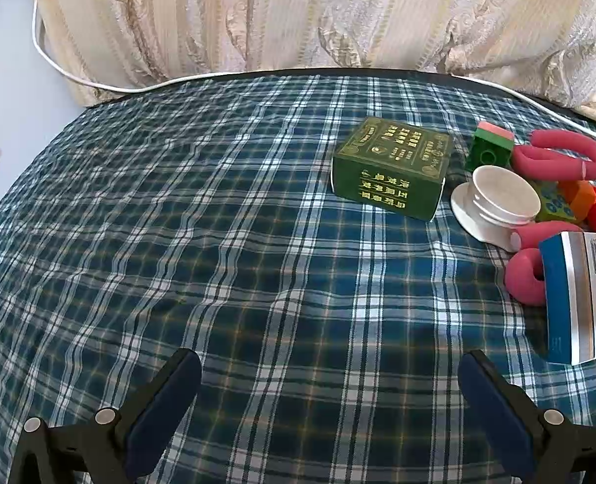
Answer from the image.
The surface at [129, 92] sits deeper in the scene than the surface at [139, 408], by 356 millimeters.
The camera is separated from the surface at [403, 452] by 92 millimeters.
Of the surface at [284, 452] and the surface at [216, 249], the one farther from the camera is the surface at [216, 249].
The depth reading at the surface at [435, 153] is 168 millimeters.
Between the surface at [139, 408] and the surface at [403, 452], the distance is 96 millimeters.
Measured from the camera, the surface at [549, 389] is 93 millimeters away.
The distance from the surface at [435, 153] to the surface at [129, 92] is 498 millimeters.
